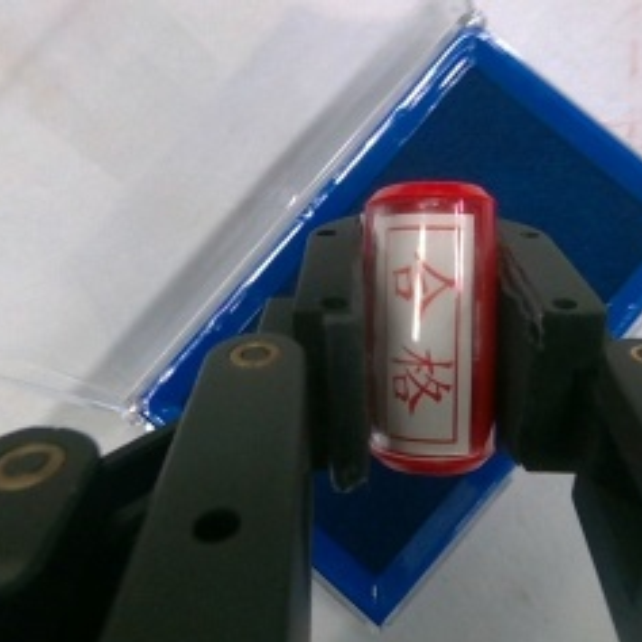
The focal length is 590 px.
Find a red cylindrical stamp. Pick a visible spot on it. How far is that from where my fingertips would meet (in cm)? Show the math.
Where the fingertips would meet: at (407, 299), depth ≈ 10.8 cm
Red cylindrical stamp: at (426, 220), depth ≈ 9.5 cm
Ahead = object depth - fingertip depth = 9.5 - 10.8 = -1.3 cm
Right of the fingertips ≈ 0.2 cm
Down from the fingertips ≈ -1.2 cm
Total distance = √(ahead² + right² + down²) = √((-1.3)² + 0.2² + (-1.2)²) = 1.8 cm
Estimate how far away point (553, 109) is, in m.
0.149
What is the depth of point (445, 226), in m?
0.095
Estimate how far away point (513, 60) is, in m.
0.149
